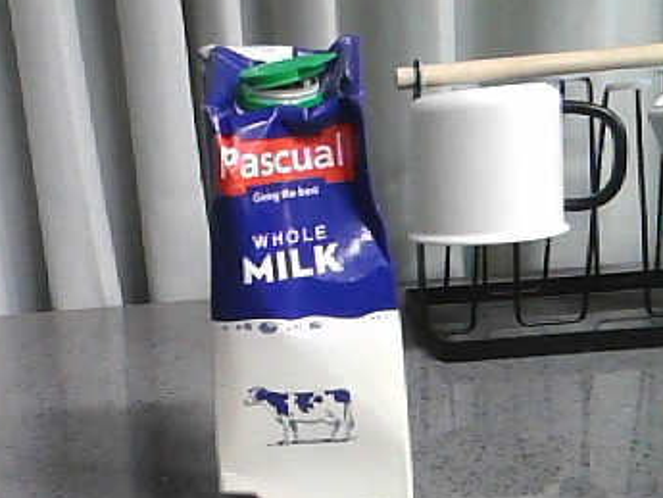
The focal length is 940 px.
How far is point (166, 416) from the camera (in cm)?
53.9
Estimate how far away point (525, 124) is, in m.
0.53
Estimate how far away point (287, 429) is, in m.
0.34
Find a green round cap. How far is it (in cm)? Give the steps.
Position in the image: (283, 74)
Opposite edges: (240, 81), (327, 64)
Apparent size = √((327 - 240)² + (81 - 64)²) = 89 px
Actual size ≈ 3.0 cm
Distance = focal length · actual size / apparent size = 940 · 3.0 / 89 = 31.7 cm
